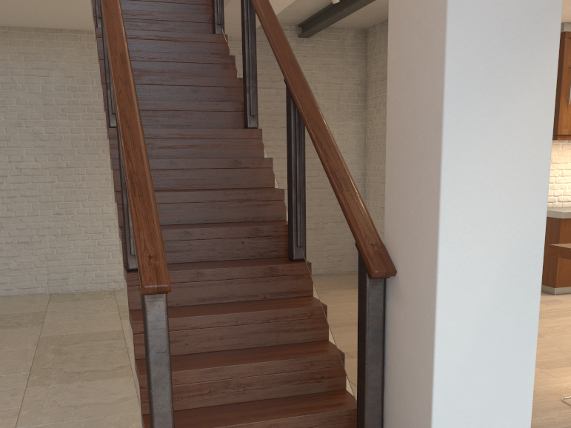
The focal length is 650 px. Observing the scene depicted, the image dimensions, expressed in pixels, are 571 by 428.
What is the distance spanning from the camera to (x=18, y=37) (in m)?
7.23

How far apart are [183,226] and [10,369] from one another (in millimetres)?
2028

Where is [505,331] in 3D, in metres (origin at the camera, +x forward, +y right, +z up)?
(2.37, 0.83, -0.44)

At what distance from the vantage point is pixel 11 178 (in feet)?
23.9

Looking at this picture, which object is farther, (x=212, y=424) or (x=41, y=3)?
(x=41, y=3)

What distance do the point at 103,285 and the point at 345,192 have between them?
17.7 ft

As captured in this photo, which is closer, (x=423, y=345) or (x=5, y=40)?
(x=423, y=345)

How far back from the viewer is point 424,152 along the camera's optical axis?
2.35 meters

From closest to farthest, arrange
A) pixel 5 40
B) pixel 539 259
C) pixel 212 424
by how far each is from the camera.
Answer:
pixel 539 259
pixel 212 424
pixel 5 40

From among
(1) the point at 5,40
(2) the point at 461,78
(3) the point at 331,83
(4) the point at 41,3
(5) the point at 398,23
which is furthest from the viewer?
(3) the point at 331,83

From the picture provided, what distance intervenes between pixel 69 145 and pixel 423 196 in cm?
588

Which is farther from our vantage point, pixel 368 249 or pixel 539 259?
pixel 368 249

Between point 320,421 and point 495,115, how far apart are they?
1500 mm

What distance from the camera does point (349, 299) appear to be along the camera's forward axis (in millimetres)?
2907

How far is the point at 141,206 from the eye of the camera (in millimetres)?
2596

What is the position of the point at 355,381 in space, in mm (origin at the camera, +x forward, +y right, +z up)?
(2860, 320, -761)

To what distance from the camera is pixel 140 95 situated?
15.4 feet

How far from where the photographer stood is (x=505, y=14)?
7.41 ft

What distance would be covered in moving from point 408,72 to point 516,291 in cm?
90

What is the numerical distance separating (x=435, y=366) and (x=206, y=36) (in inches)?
148

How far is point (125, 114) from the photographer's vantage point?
305 centimetres

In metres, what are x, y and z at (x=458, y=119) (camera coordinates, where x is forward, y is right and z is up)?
(2.24, 0.59, 0.31)

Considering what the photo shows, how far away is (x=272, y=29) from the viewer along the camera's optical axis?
12.8 ft
